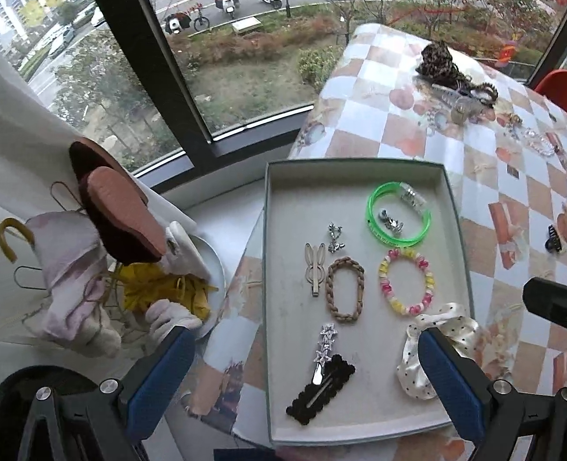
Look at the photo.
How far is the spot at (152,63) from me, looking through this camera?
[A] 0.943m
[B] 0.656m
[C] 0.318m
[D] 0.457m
D

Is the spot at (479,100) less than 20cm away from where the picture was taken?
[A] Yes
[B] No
B

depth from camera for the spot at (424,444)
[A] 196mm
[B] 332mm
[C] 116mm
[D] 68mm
A

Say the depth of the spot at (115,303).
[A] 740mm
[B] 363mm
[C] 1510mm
A

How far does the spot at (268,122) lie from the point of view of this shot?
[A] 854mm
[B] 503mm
A

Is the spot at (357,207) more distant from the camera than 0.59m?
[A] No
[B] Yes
A

